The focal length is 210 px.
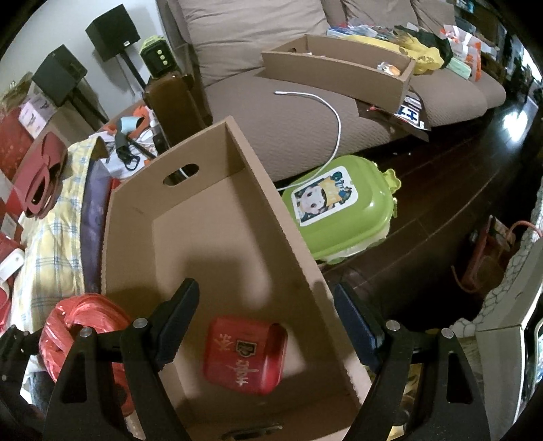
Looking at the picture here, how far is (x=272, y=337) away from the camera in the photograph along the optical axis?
172 millimetres

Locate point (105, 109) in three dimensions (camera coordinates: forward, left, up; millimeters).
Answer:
(716, 843, 607)

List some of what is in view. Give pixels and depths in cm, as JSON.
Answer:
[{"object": "red tea tin", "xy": [244, 360], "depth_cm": 16.0}, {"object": "brown sofa", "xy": [292, 112], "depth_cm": 39.8}, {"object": "green lidded case", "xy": [336, 207], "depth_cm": 40.1}, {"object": "box floor", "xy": [217, 244], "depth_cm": 30.5}]

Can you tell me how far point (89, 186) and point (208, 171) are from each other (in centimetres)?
21.1

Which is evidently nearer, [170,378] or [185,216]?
[170,378]

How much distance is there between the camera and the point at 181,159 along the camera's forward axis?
0.990 feet

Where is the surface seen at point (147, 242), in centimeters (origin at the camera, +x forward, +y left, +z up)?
(32.7, 21.2, -3.0)

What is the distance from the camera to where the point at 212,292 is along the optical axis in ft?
0.888

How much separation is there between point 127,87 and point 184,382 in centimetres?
118.0

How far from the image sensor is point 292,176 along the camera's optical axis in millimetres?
486

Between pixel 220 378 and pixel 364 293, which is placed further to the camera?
pixel 364 293

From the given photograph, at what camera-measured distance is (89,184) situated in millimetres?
240

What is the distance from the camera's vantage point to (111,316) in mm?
106

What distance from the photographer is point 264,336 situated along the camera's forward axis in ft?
0.560

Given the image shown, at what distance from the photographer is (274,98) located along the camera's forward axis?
430 millimetres

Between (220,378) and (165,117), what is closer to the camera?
(220,378)

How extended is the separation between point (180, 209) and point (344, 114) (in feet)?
1.270

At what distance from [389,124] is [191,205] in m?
0.479
